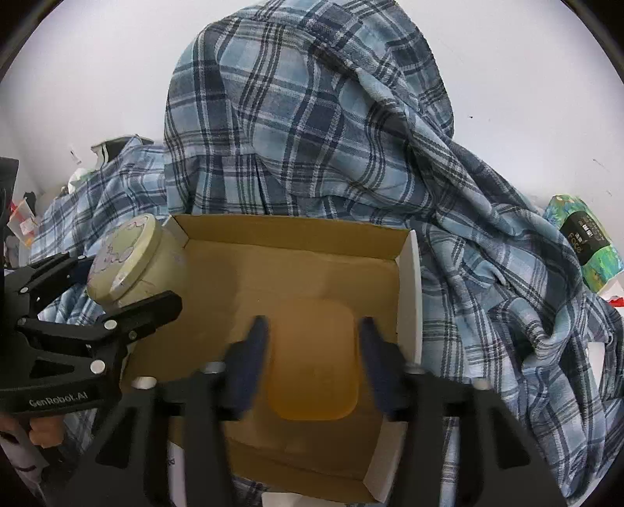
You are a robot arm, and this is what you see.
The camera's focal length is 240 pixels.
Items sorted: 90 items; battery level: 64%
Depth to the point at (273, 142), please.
0.157 metres.
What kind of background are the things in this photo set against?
They are set against a plain white surface.
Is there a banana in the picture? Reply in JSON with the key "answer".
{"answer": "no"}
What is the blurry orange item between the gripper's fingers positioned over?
An open cardboard box
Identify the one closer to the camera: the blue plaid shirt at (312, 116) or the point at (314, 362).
The point at (314, 362).
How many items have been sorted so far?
90 items
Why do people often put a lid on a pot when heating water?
A lid keeps the heat in, so the water boils sooner.
